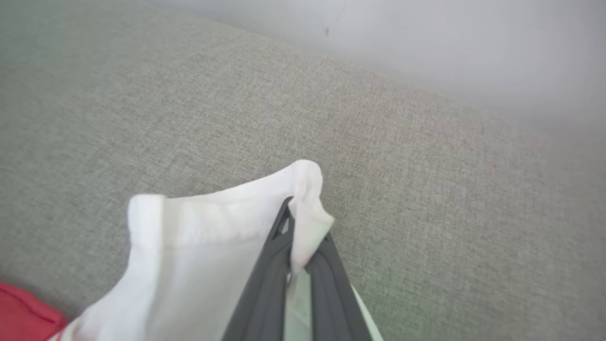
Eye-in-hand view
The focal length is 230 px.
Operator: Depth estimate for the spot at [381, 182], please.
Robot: approx. 11.9 cm
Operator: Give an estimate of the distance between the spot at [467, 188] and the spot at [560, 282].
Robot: approx. 5.5 cm
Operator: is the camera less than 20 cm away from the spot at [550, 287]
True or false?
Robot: true
